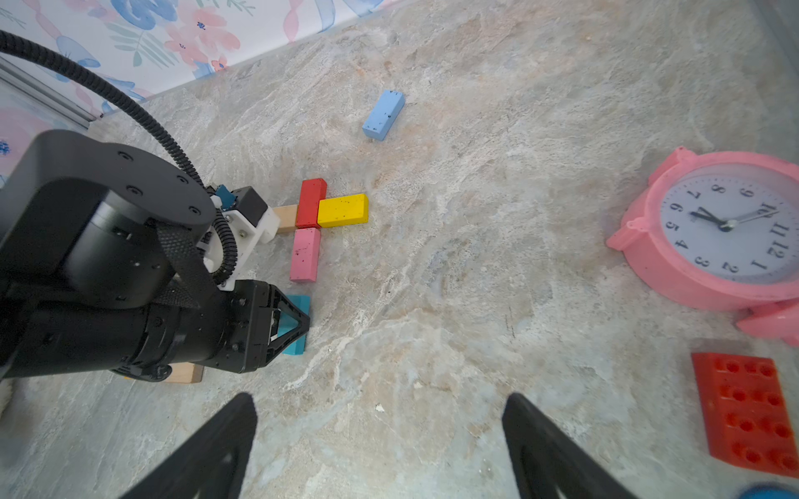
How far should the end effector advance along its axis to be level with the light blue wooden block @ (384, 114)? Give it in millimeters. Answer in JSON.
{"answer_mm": 336}
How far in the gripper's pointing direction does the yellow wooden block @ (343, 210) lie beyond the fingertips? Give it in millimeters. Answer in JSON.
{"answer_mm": 259}
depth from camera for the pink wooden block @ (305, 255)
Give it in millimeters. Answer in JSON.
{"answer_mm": 335}
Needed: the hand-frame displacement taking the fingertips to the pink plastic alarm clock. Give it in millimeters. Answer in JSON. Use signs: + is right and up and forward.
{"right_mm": 245, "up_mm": 5, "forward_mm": 130}
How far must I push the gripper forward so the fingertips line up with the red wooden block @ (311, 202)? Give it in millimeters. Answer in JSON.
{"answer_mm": 281}
